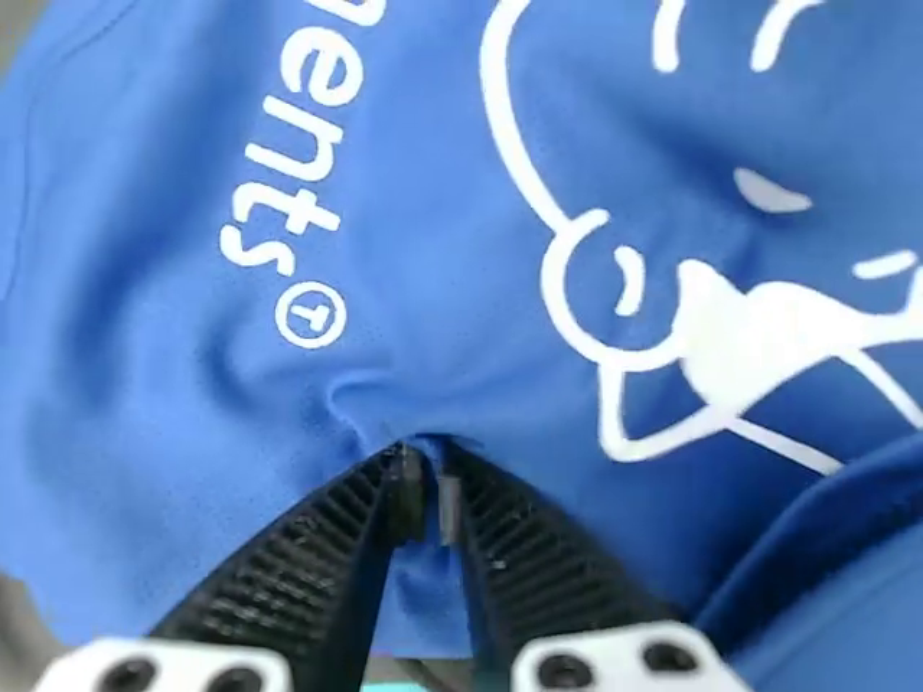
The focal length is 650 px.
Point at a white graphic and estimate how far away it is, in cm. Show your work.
Position in the image: (322, 316)
Endpoints: (276, 315), (346, 315)
Apparent size = 346 - 276 = 70 px
Real size ≈ 1.6 cm
Depth = focal length * real size / apparent size = 650 * 1.6 / 70 = 14.9 cm
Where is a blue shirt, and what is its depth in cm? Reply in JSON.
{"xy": [597, 241], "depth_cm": 13.3}
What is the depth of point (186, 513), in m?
0.15
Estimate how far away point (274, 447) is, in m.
0.15
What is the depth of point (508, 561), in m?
0.10
